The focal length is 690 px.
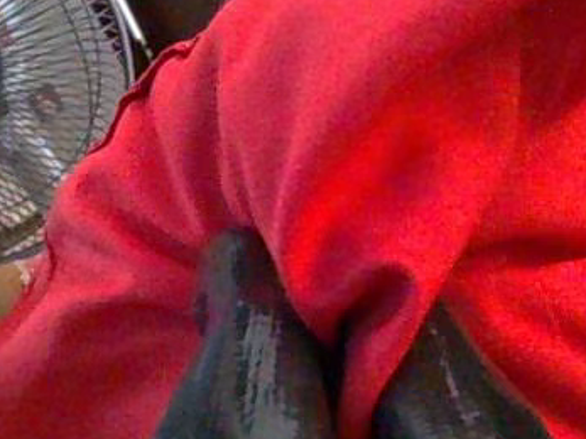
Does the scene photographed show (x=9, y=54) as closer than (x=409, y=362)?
No

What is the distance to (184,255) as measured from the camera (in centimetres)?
11.1

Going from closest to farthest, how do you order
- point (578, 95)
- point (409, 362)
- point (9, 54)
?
point (409, 362)
point (578, 95)
point (9, 54)

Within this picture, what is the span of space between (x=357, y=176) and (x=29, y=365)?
85mm

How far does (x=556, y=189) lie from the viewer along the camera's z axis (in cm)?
10.7

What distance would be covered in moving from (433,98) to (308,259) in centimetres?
2.0

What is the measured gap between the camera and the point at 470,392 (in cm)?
6.0

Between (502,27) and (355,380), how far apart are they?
0.038 m

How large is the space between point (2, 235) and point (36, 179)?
0.165 feet

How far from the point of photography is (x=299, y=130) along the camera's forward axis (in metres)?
0.069

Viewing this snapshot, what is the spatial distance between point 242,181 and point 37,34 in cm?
46.0

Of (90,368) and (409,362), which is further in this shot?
(90,368)

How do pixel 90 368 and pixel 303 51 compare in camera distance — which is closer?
pixel 303 51

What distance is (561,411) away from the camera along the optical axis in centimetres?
9.9

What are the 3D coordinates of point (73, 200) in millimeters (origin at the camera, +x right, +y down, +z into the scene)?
(-40, -3, 124)

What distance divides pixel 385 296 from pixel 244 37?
0.038m

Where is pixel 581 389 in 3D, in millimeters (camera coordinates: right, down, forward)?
(42, 25, 99)

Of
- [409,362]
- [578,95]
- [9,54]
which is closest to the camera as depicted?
[409,362]

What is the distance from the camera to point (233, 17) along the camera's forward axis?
87 millimetres

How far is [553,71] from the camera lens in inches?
3.27

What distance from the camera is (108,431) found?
0.120 metres

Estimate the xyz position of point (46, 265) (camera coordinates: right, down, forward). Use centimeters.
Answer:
(-4.8, 0.9, 13.0)

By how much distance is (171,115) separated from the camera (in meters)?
0.106
